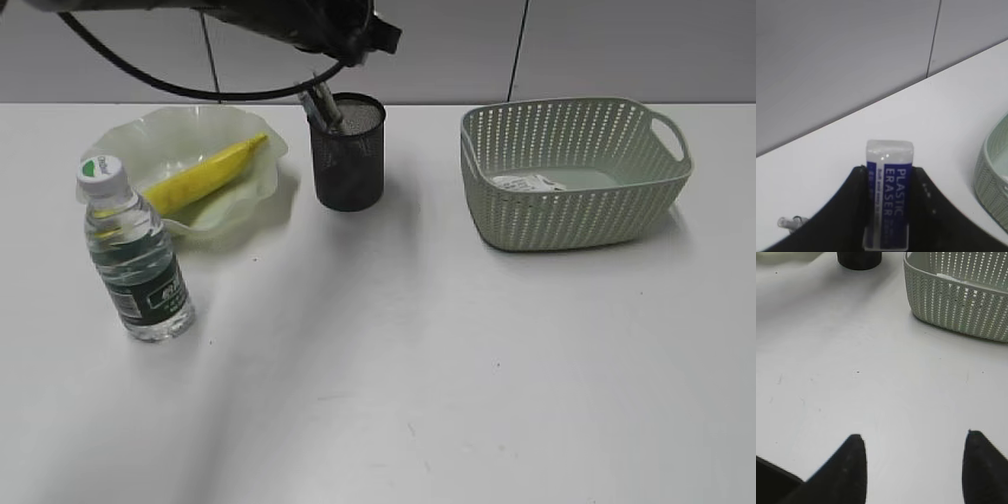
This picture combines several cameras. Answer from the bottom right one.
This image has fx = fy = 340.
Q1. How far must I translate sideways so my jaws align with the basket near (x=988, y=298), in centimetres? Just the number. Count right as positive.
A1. 9.6

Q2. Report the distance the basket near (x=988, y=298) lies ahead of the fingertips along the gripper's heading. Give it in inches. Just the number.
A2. 13.1

